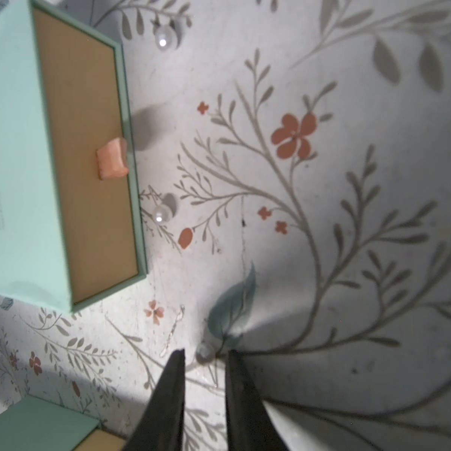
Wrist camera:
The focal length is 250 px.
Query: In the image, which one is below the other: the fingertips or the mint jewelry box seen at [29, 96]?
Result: the fingertips
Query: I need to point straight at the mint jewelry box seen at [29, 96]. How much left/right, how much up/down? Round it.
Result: left: 6 centimetres, up: 9 centimetres
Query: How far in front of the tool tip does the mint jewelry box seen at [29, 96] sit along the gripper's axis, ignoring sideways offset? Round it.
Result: around 2 centimetres
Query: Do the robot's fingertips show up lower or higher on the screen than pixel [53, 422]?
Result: higher
